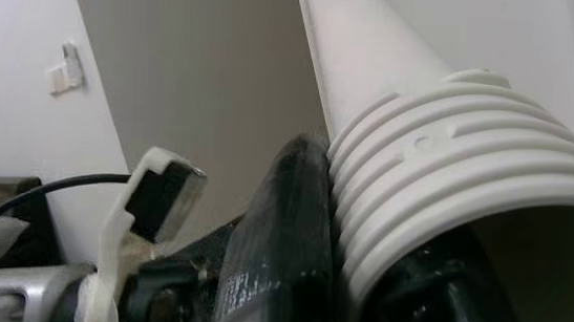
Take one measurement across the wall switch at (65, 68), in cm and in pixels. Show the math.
Actual span ≈ 11.1 cm
Opposite edges: (64, 44), (67, 90)
Span in pixels = √((67 - 64)² + (90 - 44)²) = 46 px
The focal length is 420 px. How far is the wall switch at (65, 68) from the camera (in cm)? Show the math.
Depth = focal length × actual span / span in pixels = 420 × 11.1 / 46 = 101.3 cm
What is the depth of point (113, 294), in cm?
17.7
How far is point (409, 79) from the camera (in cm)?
8.0
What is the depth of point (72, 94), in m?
1.005
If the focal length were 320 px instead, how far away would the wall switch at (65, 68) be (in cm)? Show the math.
Depth = focal length × actual span / span in pixels = 320 × 11.1 / 46 = 77.2 cm
